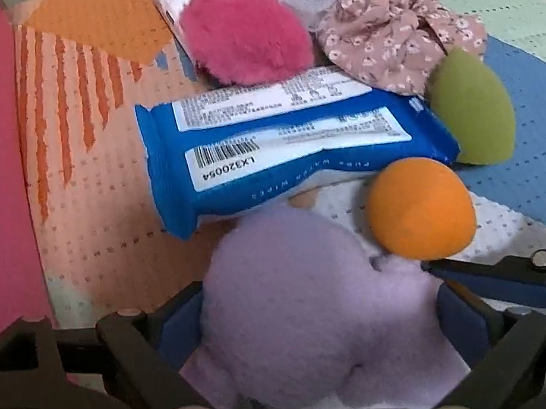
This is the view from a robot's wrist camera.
Query: To guide a person at the camera from the magenta fluffy puff to the orange sponge @ (x=419, y=209), do I say go left or right?
Result: right
Query: Panning a tight window horizontally from the orange sponge @ (x=419, y=209) toward the blue wipes pack: is that a pan to the right or left?
Result: left
Query: Turn this photo 90° to the right: does the magenta fluffy puff end up above or below the green sponge @ (x=469, y=97)?
Result: above
Query: For the blue wipes pack to have a larger x coordinate than the green sponge @ (x=469, y=97), which way must the x-axis increase across the image: right or left?
Result: left
Query: If someone viewed this photo upside down, would the purple plush toy look lower than the blue wipes pack to them?
Result: no
Query: Sweeping upward from the bottom border of the picture, would the green sponge @ (x=469, y=97) be reached before the magenta fluffy puff?
Result: yes
